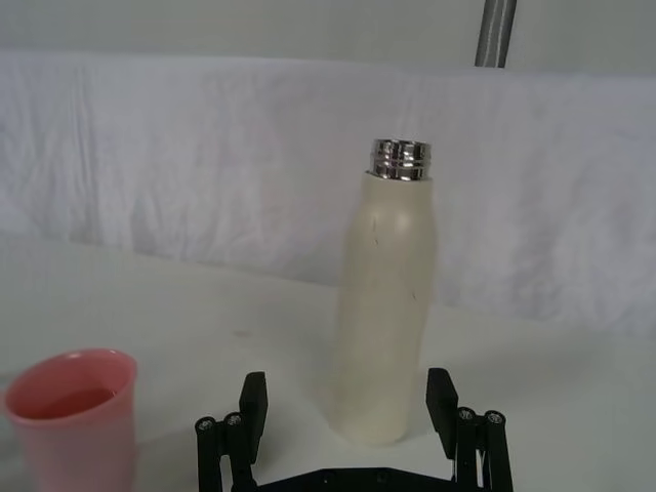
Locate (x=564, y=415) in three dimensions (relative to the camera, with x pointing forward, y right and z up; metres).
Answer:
(0.361, 0.210, -0.148)

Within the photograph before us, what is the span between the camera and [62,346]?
0.41m

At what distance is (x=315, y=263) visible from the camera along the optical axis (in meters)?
0.65

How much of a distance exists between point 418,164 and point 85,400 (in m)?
0.27

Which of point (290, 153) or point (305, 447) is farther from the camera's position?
point (290, 153)

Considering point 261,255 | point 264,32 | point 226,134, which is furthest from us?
point 264,32

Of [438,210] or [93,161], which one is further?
[93,161]

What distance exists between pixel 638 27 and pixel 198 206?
0.76m

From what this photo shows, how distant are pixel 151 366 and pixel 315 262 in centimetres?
31.6

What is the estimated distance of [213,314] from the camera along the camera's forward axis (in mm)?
493

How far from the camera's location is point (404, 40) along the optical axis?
70.6 cm

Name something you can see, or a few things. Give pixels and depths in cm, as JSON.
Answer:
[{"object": "cream-white thermos", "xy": [388, 308], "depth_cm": 27.2}, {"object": "pink cup lid", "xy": [75, 420], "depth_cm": 20.9}]

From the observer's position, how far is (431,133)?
0.55 metres

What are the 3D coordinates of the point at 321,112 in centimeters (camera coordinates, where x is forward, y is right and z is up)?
(57.5, -1.4, 20.0)

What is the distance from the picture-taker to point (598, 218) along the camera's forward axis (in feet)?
1.76

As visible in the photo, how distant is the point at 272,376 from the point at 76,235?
1.900ft

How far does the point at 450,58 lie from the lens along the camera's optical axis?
0.71 meters

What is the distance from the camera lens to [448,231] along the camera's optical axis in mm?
585
